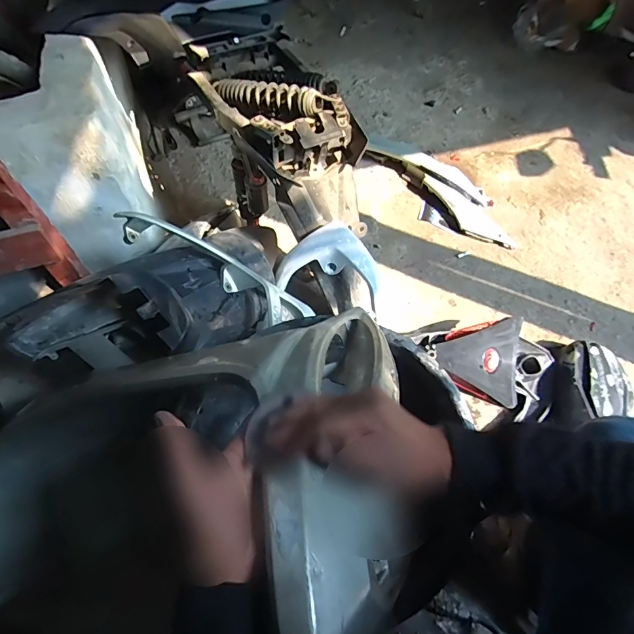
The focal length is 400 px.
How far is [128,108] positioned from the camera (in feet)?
3.408

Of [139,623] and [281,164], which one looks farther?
[281,164]

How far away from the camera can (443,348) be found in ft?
2.890

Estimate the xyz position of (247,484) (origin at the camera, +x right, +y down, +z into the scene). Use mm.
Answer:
(-55, 131, 316)

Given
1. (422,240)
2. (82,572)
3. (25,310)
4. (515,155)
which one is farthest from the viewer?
(515,155)

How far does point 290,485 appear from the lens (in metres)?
0.304

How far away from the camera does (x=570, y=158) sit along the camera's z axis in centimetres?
132.2

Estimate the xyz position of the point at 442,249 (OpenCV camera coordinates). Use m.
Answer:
(0.362, -0.196, 1.167)

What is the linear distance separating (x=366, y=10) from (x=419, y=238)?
117.1 centimetres

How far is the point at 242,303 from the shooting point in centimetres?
84.7

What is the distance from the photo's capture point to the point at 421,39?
65.88 inches

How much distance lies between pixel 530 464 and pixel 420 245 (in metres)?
0.916

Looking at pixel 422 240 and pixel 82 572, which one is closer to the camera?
pixel 82 572

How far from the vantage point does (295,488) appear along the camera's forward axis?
30.1cm

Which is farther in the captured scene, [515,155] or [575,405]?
[515,155]

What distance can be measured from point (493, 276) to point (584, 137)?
2.279ft

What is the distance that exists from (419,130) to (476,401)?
940 millimetres

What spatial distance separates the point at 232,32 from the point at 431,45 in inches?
44.81

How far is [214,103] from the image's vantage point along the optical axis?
0.840 metres

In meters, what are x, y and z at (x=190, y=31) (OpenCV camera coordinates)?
(-0.272, -0.613, 0.868)

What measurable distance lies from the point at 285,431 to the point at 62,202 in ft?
2.494

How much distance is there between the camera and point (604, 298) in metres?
1.071

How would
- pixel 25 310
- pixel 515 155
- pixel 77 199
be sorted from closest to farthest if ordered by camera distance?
pixel 25 310 < pixel 77 199 < pixel 515 155
